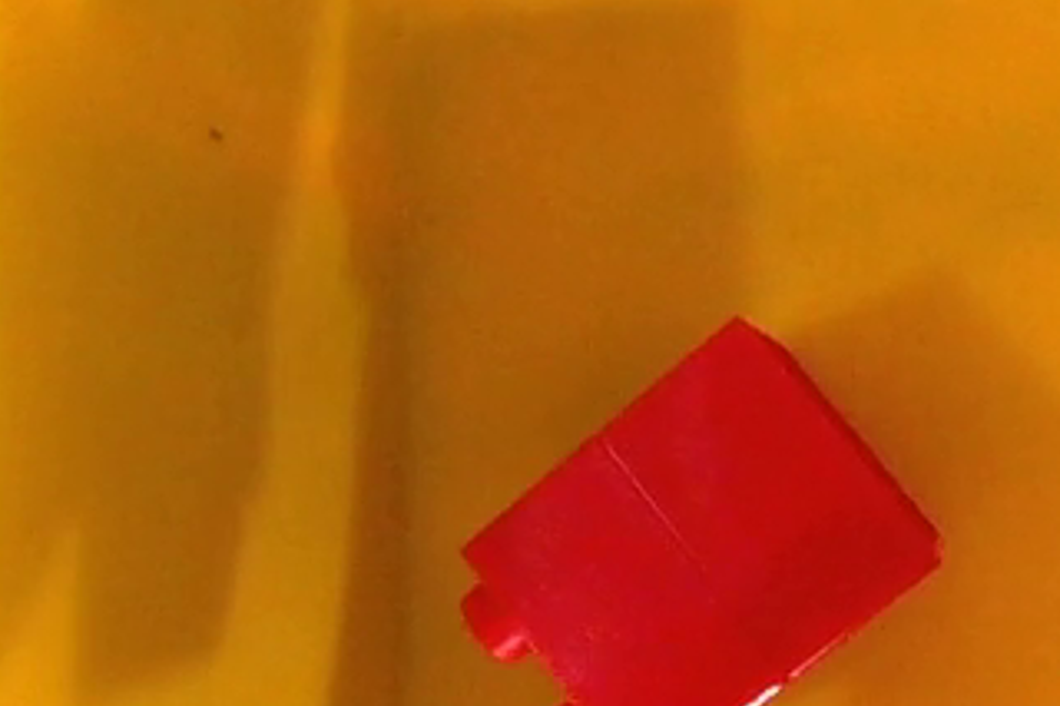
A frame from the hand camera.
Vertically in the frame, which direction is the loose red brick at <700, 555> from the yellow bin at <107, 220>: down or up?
down

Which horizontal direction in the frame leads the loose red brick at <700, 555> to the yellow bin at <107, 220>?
left

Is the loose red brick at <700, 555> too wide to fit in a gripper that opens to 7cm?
no

